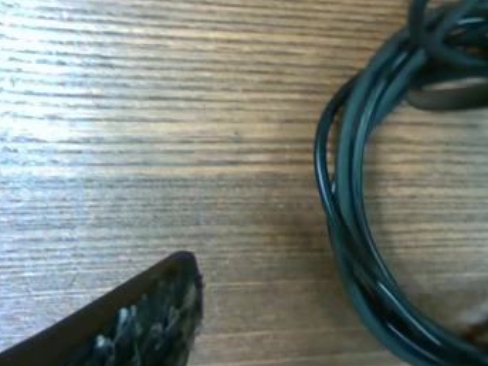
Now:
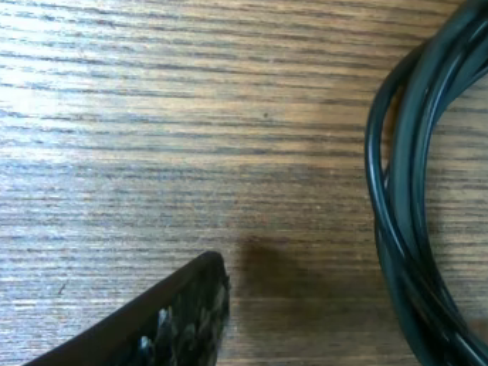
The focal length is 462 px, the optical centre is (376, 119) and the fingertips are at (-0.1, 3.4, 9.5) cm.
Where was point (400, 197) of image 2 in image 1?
[343, 196]
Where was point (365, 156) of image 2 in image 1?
[315, 163]
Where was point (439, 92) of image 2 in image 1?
[369, 111]
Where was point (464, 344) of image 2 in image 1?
[401, 310]
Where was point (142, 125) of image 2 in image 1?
[138, 145]
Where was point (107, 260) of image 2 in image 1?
[110, 255]
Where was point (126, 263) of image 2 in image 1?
[126, 257]
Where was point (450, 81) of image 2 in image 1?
[378, 102]
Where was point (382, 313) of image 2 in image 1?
[337, 292]
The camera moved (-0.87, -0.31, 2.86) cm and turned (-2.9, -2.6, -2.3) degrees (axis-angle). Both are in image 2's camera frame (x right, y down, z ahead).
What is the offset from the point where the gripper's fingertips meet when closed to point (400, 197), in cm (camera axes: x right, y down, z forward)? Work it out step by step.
Match in image 1: (343, 196)
Lens distortion: small
Without the rotation = (343, 196) rotated by (2.9, 2.6, 2.3) degrees = (362, 171)
Shift in x = 362 − 400 = -38 px
Pixels from centre = 362 − 376 = -14 px
Depth = (focal length × move right − pixels from centre × move ahead) ÷ shift = (462 × (-0.87) − (-14) × 2.86) ÷ (-38) = (-401.94 − (-40.04)) ÷ (-38) = -361.9 ÷ (-38) = 9.5 cm
Right of the camera = (x − centre x) × depth ÷ focal length = (400 − 376) × 9.5 ÷ 462 = 0.5 cm
Down from the camera = (y − centre y) × depth ÷ focal length = (197 − 119) × 9.5 ÷ 462 = 1.6 cm
Offset = (right, down, depth) − fingertips = (0.5, 1.6, 9.5) − (-0.1, 3.4, 9.5) = (0.6, -1.8, 0.0) cm
Between the fingers? maybe
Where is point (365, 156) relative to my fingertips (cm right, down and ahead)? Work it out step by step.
Match in image 1: (315, 163)
Lens distortion: small
Without the rotation = (315, 163) rotated by (2.9, 2.6, 2.3) degrees = (335, 137)
Shift in x = 335 − 365 = -30 px
Pixels from centre = 335 − 376 = -41 px
Depth = (focal length × move right − pixels from centre × move ahead) ÷ shift = (462 × (-0.87) − (-41) × 2.86) ÷ (-30) = (-401.94 − (-117.26)) ÷ (-30) = -284.68 ÷ (-30) = 9.5 cm
Right of the camera = (x − centre x) × depth ÷ focal length = (365 − 376) × 9.5 ÷ 462 = -0.2 cm
Down from the camera = (y − centre y) × depth ÷ focal length = (156 − 119) × 9.5 ÷ 462 = 0.8 cm
Offset = (right, down, depth) − fingertips = (-0.2, 0.8, 9.5) − (-0.1, 3.4, 9.5) = (-0.1, -2.6, 0.0) cm
Between the fingers? no
